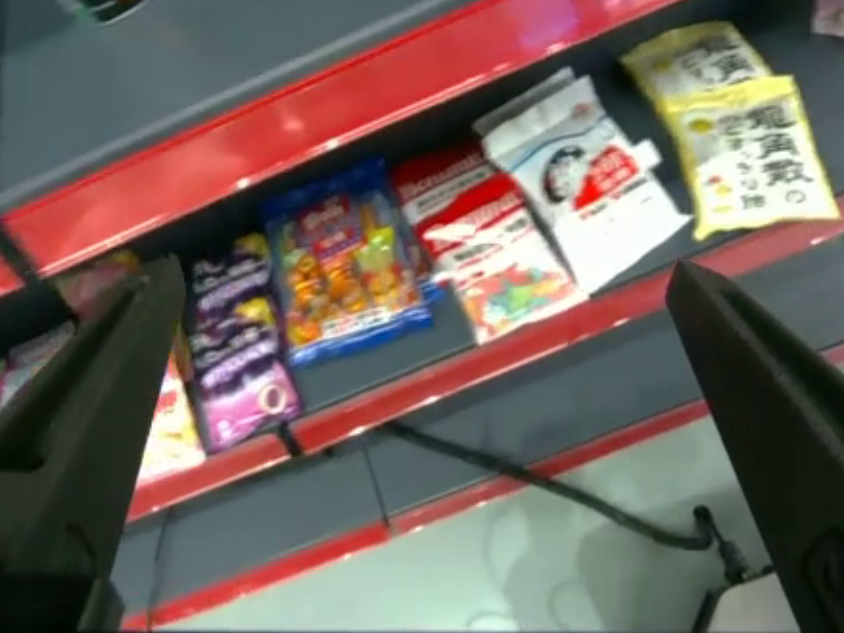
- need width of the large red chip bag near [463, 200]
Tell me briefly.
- Close to 114 millimeters.
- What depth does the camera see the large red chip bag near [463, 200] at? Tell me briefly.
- Looks like 719 millimeters.
